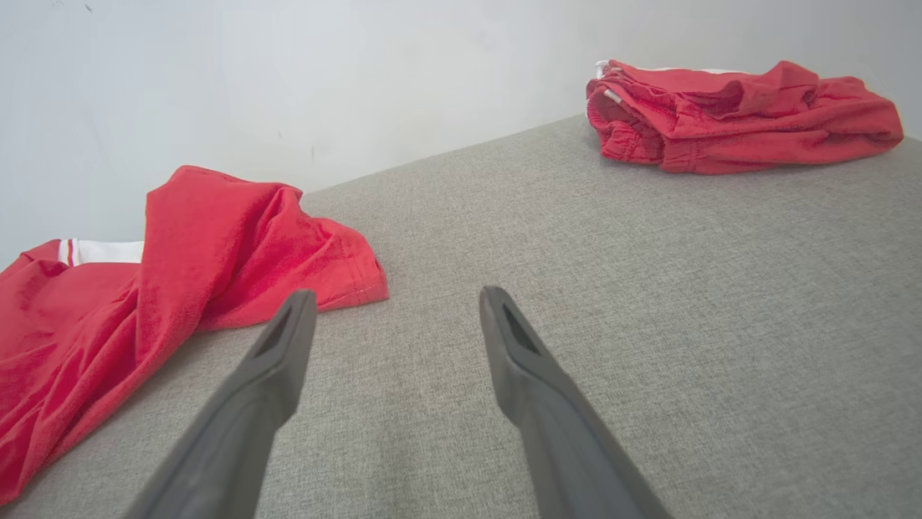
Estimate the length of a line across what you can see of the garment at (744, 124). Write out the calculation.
Actual span ≈ 5.7 cm
Endpoints: (744, 171), (745, 73)
Apparent span = √((745 - 744)² + (171 - 73)²) = 98 px
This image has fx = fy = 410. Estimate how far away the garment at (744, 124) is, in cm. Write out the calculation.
Depth = focal length × actual span / apparent span = 410 × 5.7 / 98 = 23.8 cm
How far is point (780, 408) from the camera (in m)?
0.142
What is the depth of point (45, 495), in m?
0.189
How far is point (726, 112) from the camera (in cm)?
24.1
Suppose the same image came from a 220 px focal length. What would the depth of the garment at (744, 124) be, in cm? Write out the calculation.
Depth = focal length × actual span / apparent span = 220 × 5.7 / 98 = 12.8 cm
